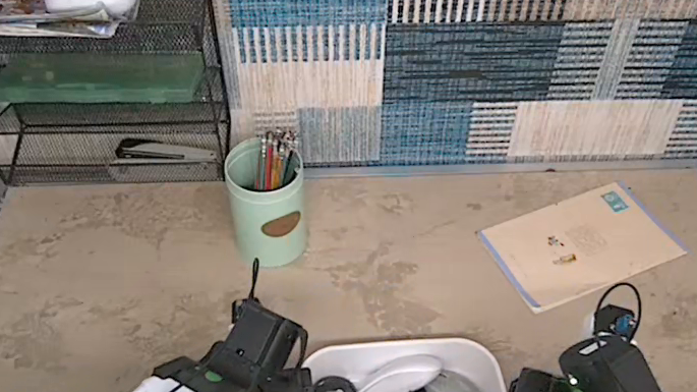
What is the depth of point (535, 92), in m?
1.166
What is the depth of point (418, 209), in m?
1.188
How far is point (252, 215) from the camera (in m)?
1.043
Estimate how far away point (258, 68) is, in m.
1.122
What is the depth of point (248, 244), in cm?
109.7
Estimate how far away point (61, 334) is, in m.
1.050
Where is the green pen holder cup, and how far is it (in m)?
(267, 182), 1.033 m
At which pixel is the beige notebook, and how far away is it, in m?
(557, 255), 1.122 m
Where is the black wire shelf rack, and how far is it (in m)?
(88, 68), 1.096 m
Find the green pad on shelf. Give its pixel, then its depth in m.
(12, 78), 1.007 m
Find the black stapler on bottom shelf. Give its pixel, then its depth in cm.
(131, 149), 111.7 cm
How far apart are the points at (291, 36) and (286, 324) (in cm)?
50.6
